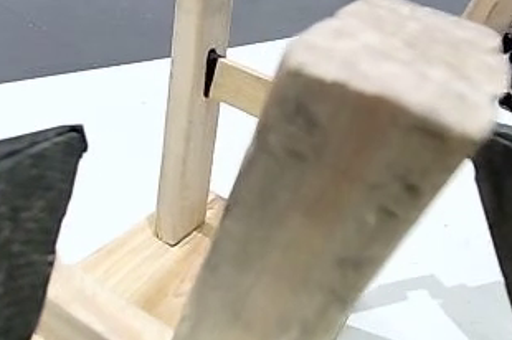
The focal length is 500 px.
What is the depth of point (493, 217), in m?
0.094
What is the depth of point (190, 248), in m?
0.322
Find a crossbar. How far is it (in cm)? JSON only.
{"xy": [248, 86], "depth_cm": 26.4}
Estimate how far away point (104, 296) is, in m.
0.183
